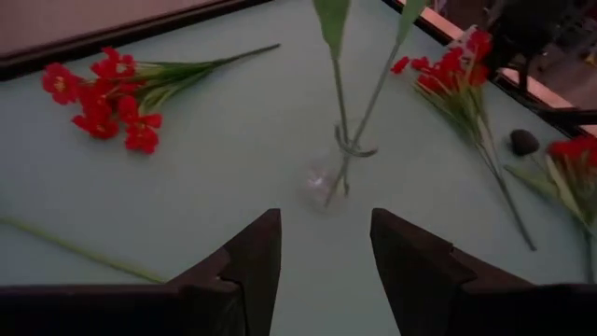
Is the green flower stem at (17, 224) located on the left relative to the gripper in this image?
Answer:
Yes.
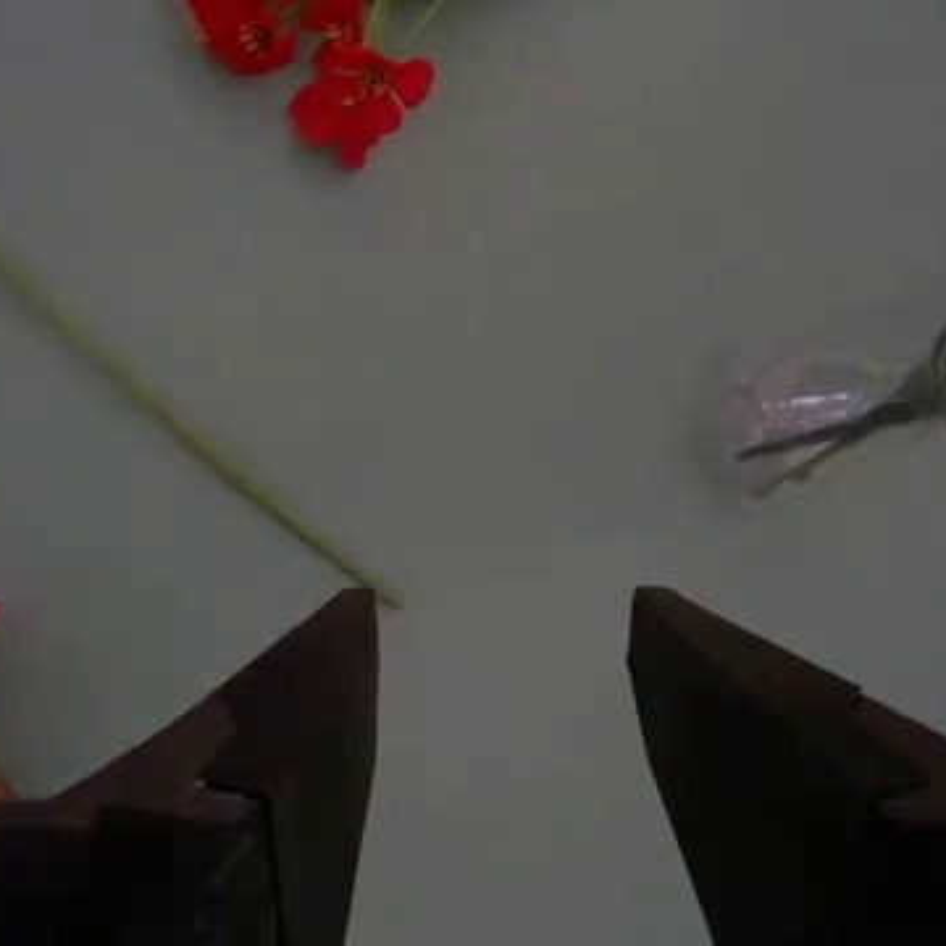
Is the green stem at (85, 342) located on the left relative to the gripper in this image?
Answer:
Yes.
